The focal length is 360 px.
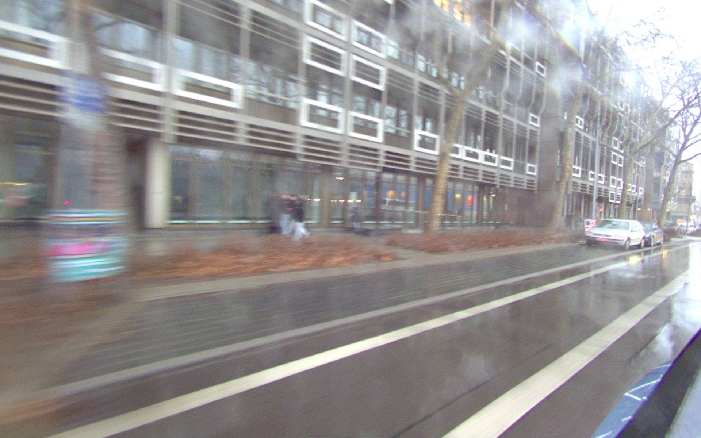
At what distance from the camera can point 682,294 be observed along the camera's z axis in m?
7.36

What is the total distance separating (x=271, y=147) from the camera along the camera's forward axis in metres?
13.8

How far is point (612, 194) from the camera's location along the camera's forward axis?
37.8m

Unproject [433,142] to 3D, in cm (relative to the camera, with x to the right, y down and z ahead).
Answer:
(547, -435, 2257)

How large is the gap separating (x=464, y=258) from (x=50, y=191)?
14.5 meters

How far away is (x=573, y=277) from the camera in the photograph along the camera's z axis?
8896 mm

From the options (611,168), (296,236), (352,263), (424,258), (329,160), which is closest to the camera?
(352,263)

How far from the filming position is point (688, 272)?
10287 mm

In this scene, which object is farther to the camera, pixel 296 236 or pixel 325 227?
pixel 325 227

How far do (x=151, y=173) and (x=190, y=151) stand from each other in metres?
1.90

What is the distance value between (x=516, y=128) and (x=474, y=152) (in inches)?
189

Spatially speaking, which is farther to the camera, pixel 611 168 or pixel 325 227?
pixel 611 168

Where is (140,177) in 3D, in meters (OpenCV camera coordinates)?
(-7.32, -1.29, 12.89)

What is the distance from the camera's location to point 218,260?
299 inches

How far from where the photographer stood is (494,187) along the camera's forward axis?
97.6ft

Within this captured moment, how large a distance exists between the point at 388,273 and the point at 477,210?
21059 millimetres

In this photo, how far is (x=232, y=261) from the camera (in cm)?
779

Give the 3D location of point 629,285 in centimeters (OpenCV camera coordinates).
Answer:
(634, 152, 811)

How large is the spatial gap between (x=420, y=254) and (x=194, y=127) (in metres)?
8.33

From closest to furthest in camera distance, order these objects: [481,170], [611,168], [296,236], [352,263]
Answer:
[352,263]
[296,236]
[481,170]
[611,168]

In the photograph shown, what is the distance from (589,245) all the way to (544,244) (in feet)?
12.6

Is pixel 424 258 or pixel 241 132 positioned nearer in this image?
pixel 424 258

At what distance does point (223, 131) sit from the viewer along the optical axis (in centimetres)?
1264
